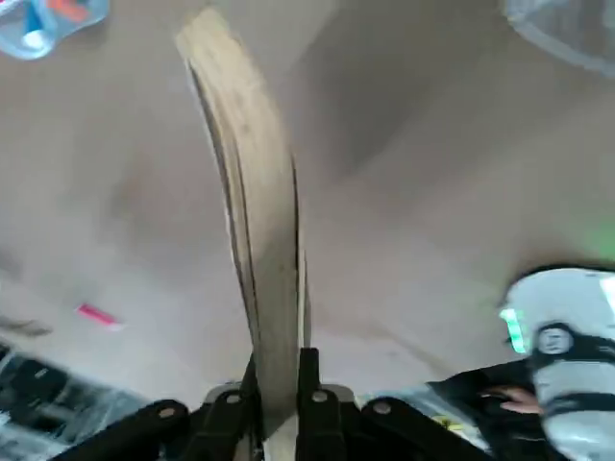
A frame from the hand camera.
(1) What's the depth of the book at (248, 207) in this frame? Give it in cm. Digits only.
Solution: 11.5
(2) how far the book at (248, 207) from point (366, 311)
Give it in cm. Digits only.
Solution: 67.5
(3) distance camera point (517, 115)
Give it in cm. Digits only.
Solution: 40.8
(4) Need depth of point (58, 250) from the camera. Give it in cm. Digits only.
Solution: 84.3
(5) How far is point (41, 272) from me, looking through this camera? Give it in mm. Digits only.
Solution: 941
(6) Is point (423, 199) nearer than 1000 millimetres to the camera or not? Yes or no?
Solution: Yes
